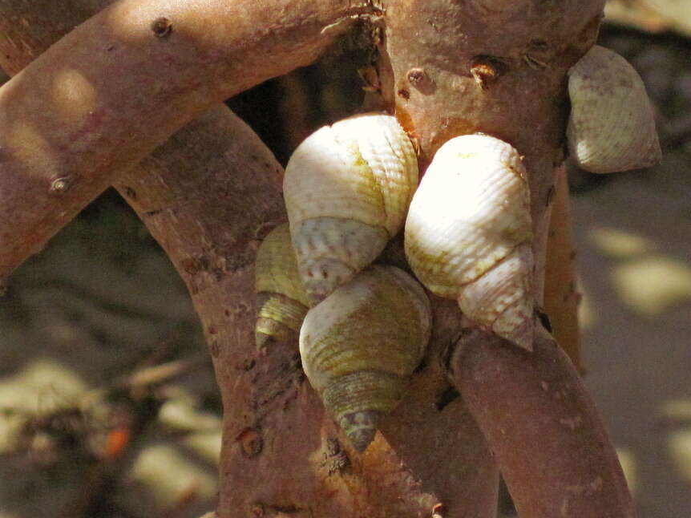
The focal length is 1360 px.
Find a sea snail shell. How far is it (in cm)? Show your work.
Pixel: (477, 234)
Edges: (456, 138), (499, 335)
Apparent span = sqrt((499 - 456)^2 + (335 - 138)^2) = 202 px
Physical span: about 2.2 cm
Distance = focal length * physical span / apparent span = 1360 * 2.2 / 202 = 14.8 cm
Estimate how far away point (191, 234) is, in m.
0.18
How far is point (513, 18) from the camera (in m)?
0.15
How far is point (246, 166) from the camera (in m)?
0.18
